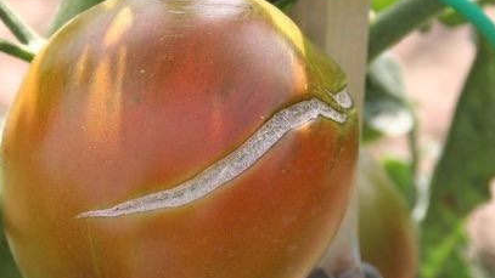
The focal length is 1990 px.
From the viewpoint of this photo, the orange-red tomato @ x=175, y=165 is 35.9 centimetres away.
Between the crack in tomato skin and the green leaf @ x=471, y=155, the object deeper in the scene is the green leaf.
